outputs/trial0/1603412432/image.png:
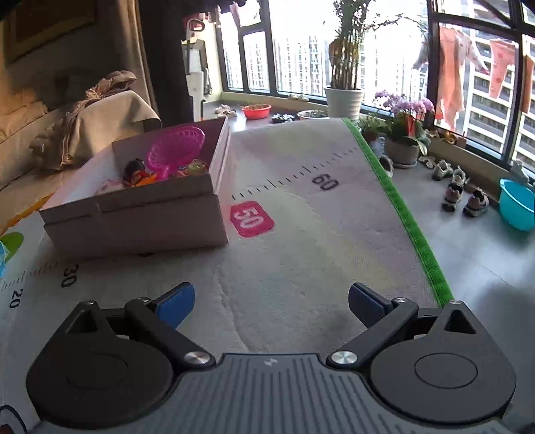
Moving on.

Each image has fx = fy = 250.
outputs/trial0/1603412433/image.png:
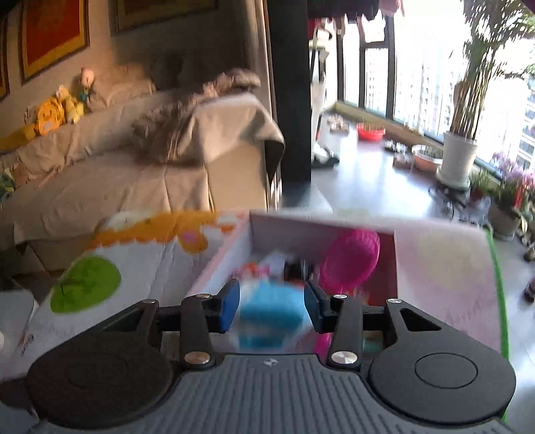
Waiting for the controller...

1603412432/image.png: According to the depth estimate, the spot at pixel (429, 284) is 145 millimeters from the camera.
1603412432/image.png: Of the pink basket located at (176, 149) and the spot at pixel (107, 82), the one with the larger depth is the spot at pixel (107, 82).
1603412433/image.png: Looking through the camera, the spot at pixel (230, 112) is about 783 millimeters away.
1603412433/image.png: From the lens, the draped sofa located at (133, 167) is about 905 millimeters away.
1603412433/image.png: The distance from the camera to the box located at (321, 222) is 307 millimeters.
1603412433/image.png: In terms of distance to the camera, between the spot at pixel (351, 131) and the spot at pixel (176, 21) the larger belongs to the spot at pixel (351, 131).
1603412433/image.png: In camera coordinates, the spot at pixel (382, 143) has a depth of 2370 millimeters.
